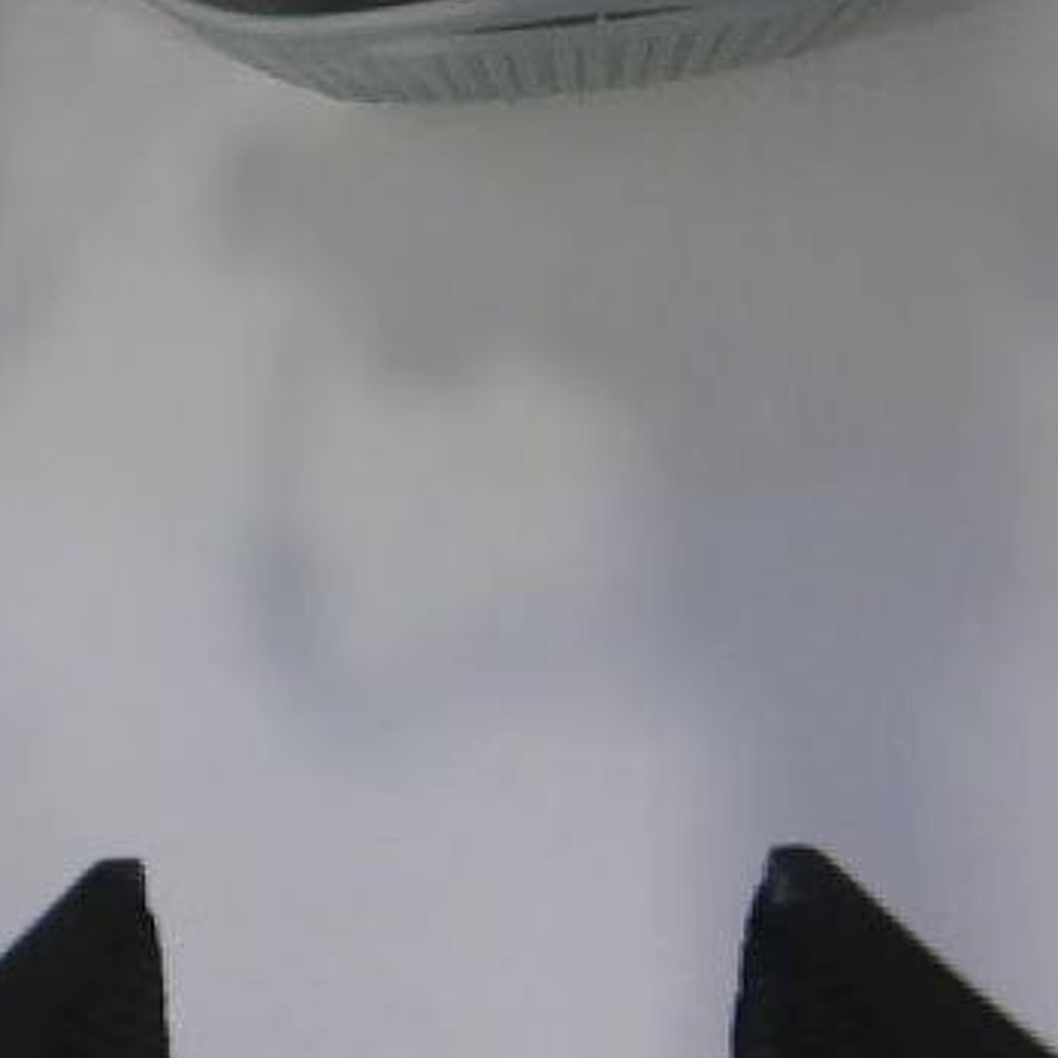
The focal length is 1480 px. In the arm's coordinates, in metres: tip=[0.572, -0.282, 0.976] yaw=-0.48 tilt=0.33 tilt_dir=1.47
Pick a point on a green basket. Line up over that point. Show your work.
Green basket: pixel (542, 31)
Going straight down, the gripper lands at: (536, 603)
Offset right in the picture ≈ 0.002 m
Offset up in the picture ≈ 0.094 m
Picture right, in the arm's axes = (cos(yaw), sin(yaw)) = (cos(-0.48), sin(-0.48)) = (0.887, -0.462)
Picture up, in the arm's axes = (-sin(yaw), cos(yaw)) = (0.462, 0.887)
Move = offset right * picture right + offset up * picture up = 0.002 * (0.887, -0.462) + 0.094 * (0.462, 0.887) = (0.045, 0.082) m
Goal = tip + move = (0.572, -0.282) + (0.045, 0.082) = (0.617, -0.200) m
Distance to move = sqrt(0.045^2 + 0.082^2) = 0.094 m
Already lined up (within 0.02 m)? 0.094 >= 0.02, so no
